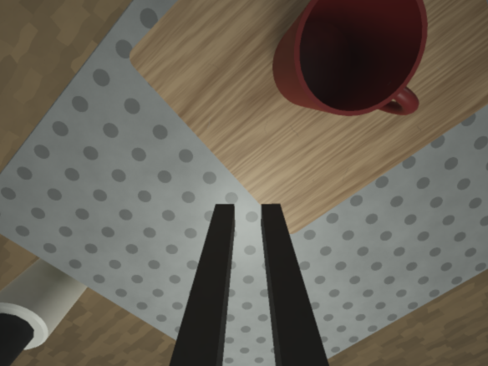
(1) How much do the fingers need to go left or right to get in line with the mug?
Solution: 9.3 centimeters right.
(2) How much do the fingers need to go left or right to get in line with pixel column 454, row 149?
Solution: 22.9 centimeters right.
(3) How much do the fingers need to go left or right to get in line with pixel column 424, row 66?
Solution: 17.1 centimeters right.
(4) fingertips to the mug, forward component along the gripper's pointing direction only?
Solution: 11.4 centimeters.
